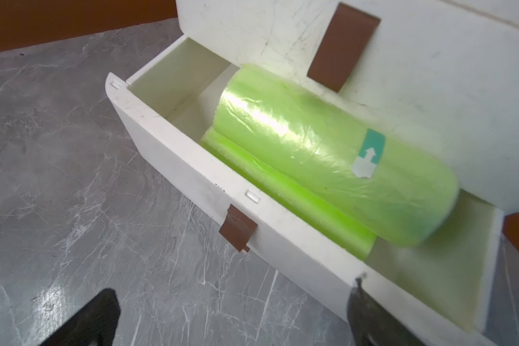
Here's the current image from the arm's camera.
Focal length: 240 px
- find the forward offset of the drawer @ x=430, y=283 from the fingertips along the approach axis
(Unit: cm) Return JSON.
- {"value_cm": 4.3}
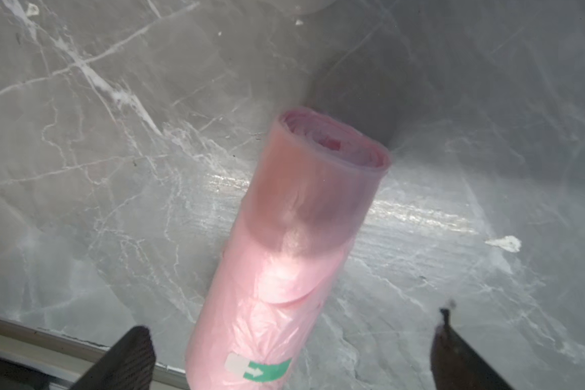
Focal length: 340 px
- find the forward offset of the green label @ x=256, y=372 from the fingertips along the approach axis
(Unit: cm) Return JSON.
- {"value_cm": 2.4}
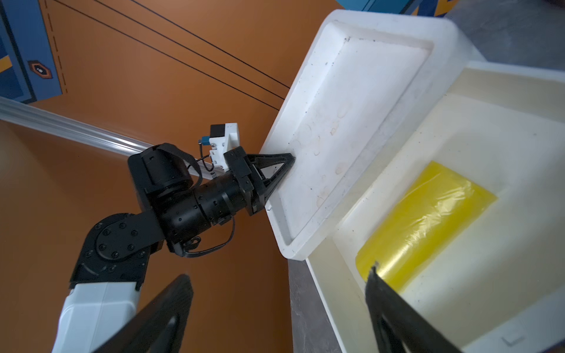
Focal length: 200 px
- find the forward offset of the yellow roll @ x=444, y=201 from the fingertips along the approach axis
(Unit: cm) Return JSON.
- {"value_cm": 7.9}
